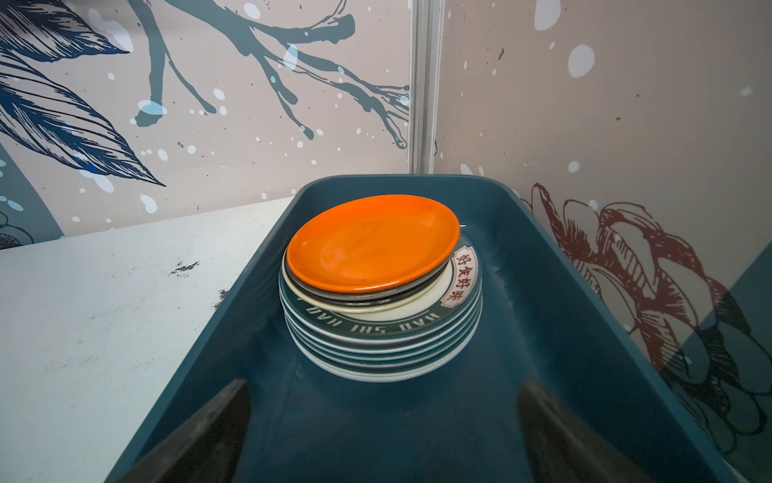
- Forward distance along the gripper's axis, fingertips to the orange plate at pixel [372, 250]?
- 14.6 centimetres
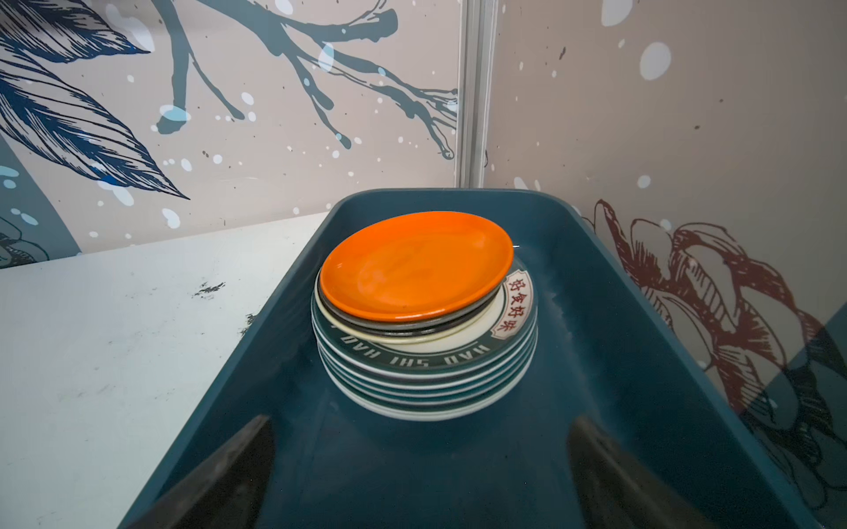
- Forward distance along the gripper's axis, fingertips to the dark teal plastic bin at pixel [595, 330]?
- 12.4 centimetres
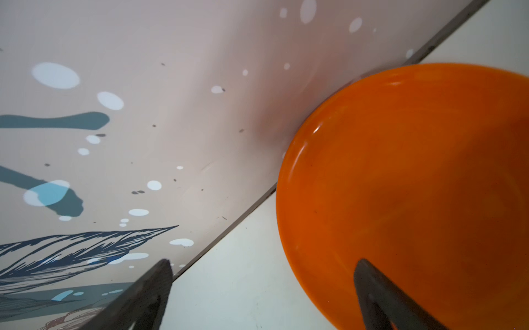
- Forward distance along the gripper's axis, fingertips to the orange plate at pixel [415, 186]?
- 2.8 centimetres
